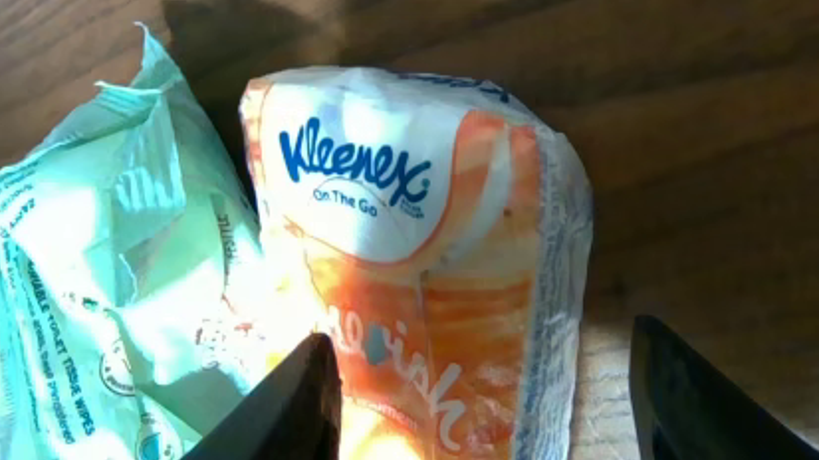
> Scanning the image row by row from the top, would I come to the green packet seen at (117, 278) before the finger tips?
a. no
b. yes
b
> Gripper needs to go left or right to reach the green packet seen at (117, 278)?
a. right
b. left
b
